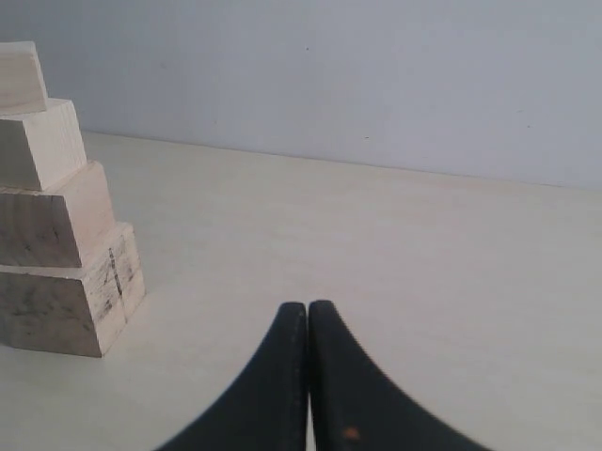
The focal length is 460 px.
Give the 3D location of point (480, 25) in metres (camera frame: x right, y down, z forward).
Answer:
(0.220, -0.222, 0.571)

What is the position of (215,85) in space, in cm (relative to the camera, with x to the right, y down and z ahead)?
(-12.7, -18.6, 70.5)

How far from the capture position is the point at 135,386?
34.2cm

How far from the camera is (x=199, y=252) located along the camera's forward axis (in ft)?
1.62

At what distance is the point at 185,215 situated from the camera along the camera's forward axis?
1.846 feet

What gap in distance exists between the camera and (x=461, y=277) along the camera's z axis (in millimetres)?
458

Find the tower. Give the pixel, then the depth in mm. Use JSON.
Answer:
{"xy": [62, 215], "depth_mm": 319}

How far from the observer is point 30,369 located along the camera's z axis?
357 millimetres

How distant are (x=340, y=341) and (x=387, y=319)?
0.32 metres

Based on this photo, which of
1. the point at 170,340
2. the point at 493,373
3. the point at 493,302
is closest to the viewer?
the point at 493,373

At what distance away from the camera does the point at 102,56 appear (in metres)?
0.73

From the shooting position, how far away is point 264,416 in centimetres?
6.9

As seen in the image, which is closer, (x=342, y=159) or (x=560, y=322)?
(x=560, y=322)

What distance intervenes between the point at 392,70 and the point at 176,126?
35.7cm

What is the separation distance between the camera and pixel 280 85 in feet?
2.22

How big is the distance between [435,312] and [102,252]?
0.925 ft

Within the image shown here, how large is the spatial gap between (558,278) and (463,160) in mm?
243

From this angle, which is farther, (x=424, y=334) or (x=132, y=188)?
(x=132, y=188)
